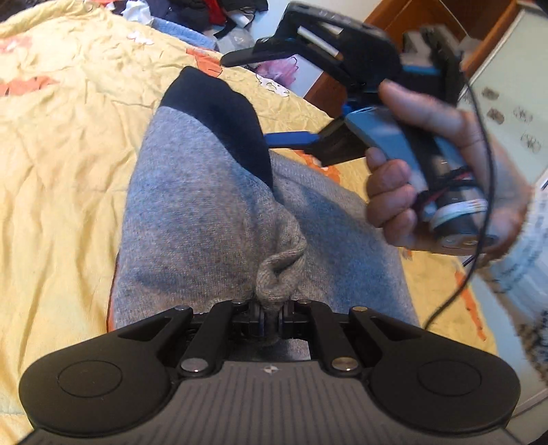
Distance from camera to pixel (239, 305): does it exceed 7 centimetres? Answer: Yes.
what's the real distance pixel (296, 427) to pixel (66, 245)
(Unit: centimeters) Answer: 14.4
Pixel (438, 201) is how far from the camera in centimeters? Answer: 12.8
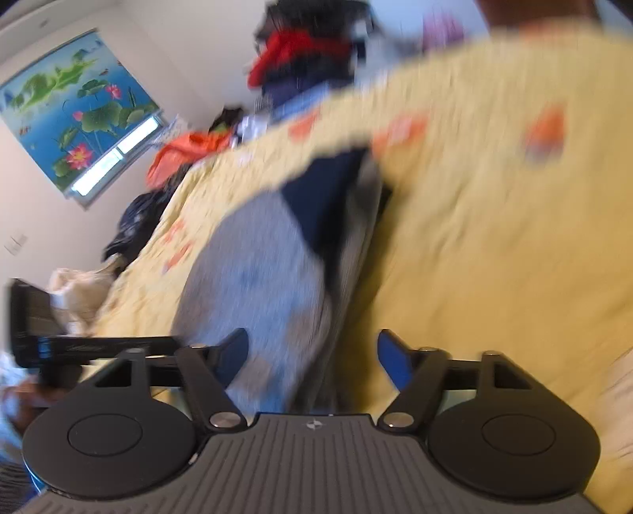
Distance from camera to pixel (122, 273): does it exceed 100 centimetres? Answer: No.
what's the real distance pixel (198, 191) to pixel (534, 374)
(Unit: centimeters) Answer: 79.7
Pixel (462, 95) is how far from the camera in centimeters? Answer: 32.4
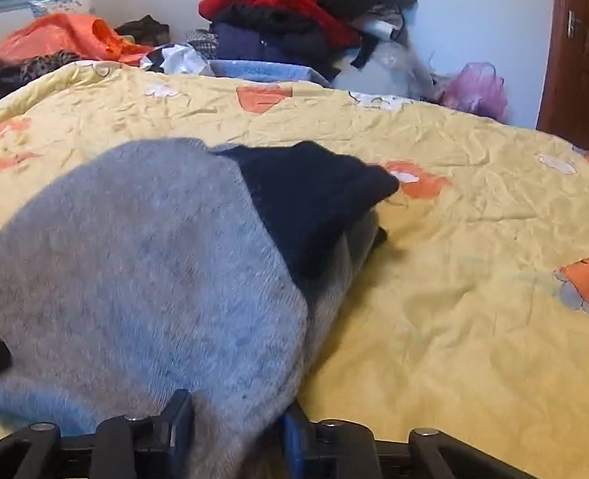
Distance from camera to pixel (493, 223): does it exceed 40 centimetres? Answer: No.
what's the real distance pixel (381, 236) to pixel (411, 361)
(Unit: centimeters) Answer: 10.8
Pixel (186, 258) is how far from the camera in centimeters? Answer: 19.7
